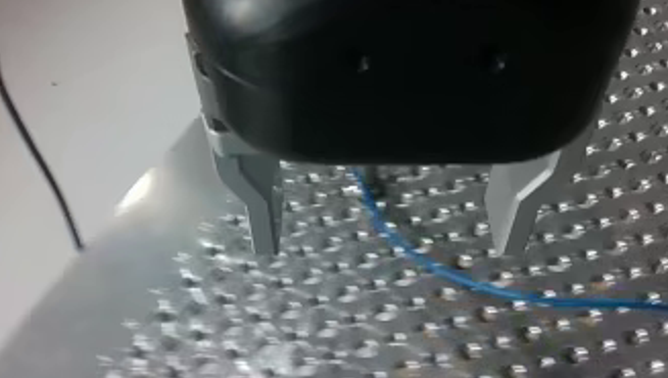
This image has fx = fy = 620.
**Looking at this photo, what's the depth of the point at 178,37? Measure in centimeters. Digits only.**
41.0

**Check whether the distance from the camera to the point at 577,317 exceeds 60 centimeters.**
nope

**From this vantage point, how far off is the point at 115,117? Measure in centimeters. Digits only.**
37.3

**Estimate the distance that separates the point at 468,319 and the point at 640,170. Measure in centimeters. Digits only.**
12.2

